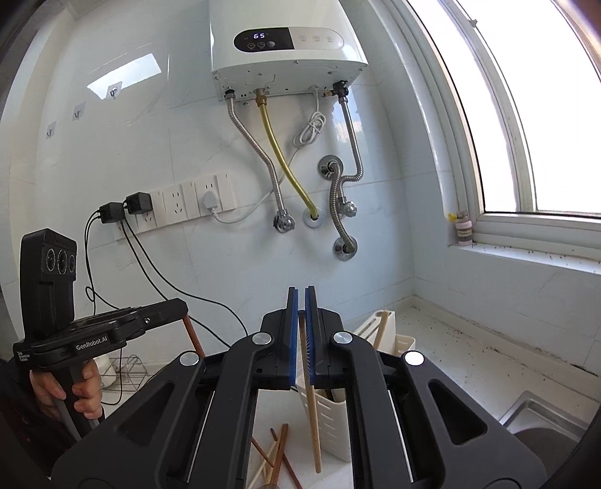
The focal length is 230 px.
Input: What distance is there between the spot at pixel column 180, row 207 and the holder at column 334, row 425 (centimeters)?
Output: 51.8 cm
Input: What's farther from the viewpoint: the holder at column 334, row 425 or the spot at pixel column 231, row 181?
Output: The spot at pixel column 231, row 181
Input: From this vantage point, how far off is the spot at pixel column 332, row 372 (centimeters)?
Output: 6.8 cm
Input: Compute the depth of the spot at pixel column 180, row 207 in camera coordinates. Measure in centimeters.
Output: 48.7 cm
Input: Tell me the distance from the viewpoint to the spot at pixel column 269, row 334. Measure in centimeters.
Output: 8.1 cm
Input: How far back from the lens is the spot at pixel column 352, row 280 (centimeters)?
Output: 60.5 cm
